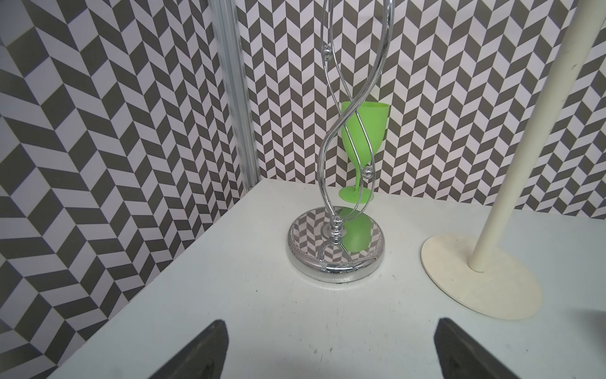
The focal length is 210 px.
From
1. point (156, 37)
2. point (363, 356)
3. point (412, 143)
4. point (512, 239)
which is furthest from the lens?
point (412, 143)

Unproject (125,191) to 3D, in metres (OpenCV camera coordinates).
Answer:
(-0.265, -0.012, 0.290)

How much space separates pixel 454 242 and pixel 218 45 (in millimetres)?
567

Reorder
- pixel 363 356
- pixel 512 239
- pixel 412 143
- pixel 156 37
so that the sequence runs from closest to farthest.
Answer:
pixel 363 356
pixel 156 37
pixel 512 239
pixel 412 143

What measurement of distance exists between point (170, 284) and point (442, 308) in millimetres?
346

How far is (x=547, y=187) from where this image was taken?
0.410m

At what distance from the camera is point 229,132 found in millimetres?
519

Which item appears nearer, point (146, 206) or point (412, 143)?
point (146, 206)

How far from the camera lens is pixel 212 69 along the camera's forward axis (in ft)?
1.433

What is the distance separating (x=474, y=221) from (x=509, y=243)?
0.070 m

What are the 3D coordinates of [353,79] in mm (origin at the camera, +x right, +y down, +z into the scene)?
(68, -220, 409)

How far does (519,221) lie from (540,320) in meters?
0.237

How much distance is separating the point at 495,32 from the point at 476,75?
0.187 ft

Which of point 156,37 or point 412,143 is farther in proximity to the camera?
point 412,143

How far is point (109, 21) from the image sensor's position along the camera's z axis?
25.3 centimetres

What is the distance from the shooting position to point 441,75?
0.376 meters

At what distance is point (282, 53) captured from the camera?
0.418 m

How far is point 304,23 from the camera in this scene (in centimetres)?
38.9

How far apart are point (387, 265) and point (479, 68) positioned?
348 mm

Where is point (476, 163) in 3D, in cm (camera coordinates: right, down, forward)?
(31.9, -7.4, 43.1)

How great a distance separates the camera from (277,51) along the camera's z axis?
0.419m

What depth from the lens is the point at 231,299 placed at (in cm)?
26.5

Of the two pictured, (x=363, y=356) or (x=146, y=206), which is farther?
(x=146, y=206)
